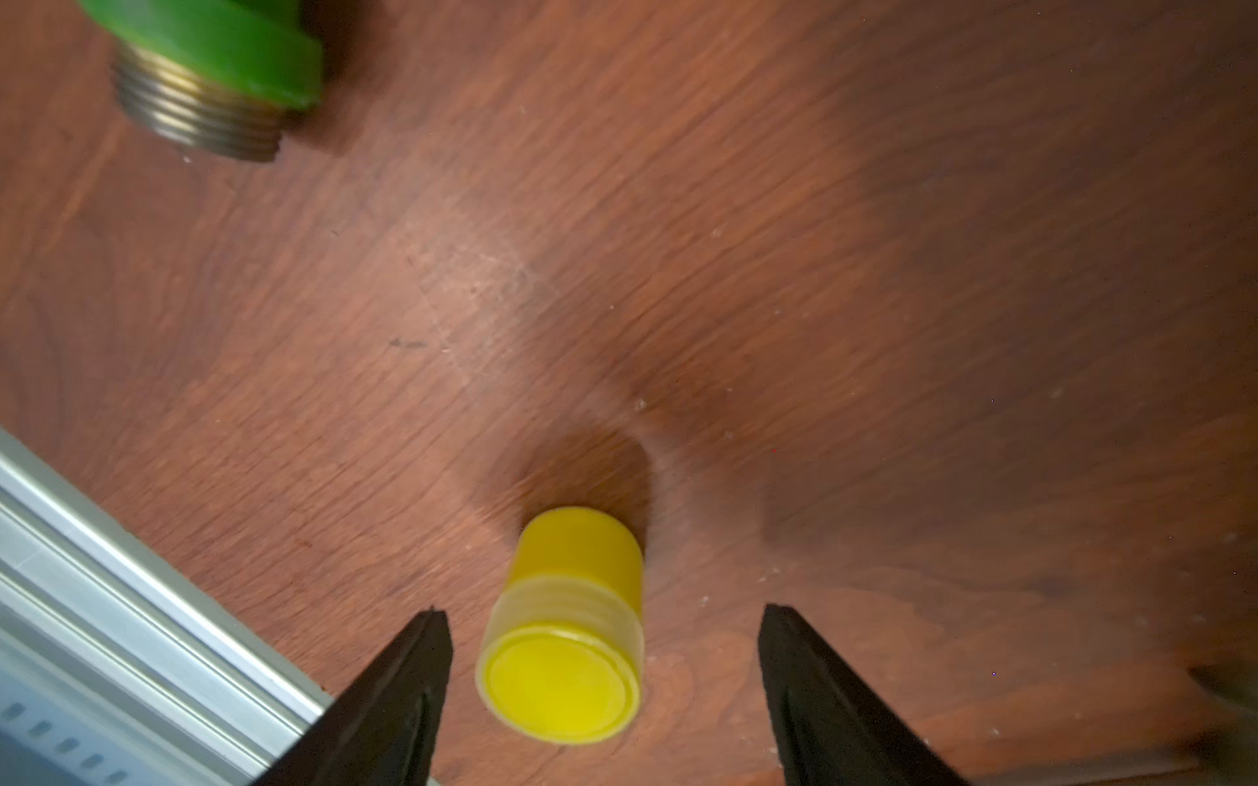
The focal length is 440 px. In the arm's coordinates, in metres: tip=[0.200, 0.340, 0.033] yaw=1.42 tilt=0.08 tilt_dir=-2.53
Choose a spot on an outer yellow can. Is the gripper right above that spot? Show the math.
Outer yellow can: at (561, 648)
Where the gripper would land: (609, 637)
Gap right in the image: about -0.010 m
Gap up in the image: about 0.005 m (as if seen from straight overhead; perspective puts the point's pixel below the landing spot)
Image right, in the arm's axes = (cos(yaw), sin(yaw)) = (cos(1.42), sin(1.42)) = (0.150, 0.989)
Image up, in the arm's axes = (-sin(yaw), cos(yaw)) = (-0.989, 0.150)
Move = gap right * image right + gap up * image up = -0.010 * (0.150, 0.989) + 0.005 * (-0.989, 0.150) = (-0.006, -0.009) m
New position = tip + move = (0.200, 0.340) + (-0.006, -0.009) = (0.194, 0.331) m
Distance to move = sqrt((-0.006)^2 + (-0.009)^2) = 0.011 m
Lined up (within 0.02 m)? 0.011 < 0.02, so yes
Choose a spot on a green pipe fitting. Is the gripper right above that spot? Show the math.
Green pipe fitting: at (216, 63)
Where the gripper would land: (609, 637)
Gap right in the image: about -0.055 m
Gap up in the image: about 0.097 m
Image right, in the arm's axes = (cos(yaw), sin(yaw)) = (cos(1.42), sin(1.42)) = (0.150, 0.989)
Image up, in the arm's axes = (-sin(yaw), cos(yaw)) = (-0.989, 0.150)
Move = gap right * image right + gap up * image up = -0.055 * (0.150, 0.989) + 0.097 * (-0.989, 0.150) = (-0.104, -0.040) m
New position = tip + move = (0.200, 0.340) + (-0.104, -0.040) = (0.096, 0.300) m
Distance to move = sqrt((-0.104)^2 + (-0.040)^2) = 0.111 m
Lined up (within 0.02 m)? 0.111 >= 0.02, so no
